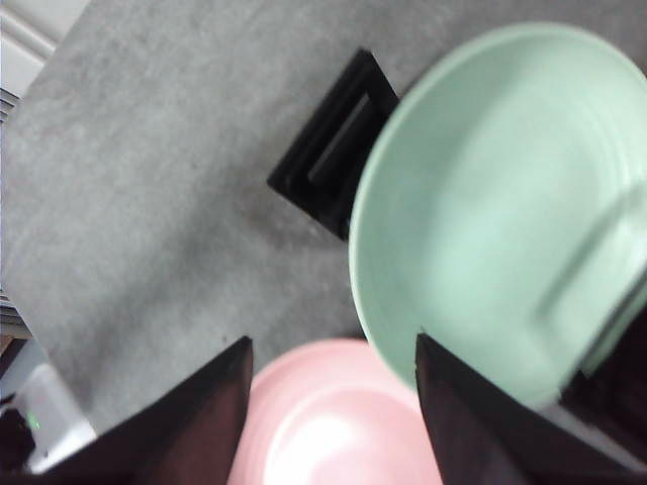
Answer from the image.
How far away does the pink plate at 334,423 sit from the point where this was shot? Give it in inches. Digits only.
13.2
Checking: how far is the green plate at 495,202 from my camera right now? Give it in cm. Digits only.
25.4
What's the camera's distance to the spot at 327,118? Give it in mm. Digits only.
312
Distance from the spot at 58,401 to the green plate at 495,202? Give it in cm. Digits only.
45.3
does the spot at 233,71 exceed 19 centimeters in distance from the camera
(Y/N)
Y.
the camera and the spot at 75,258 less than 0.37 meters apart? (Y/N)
N.
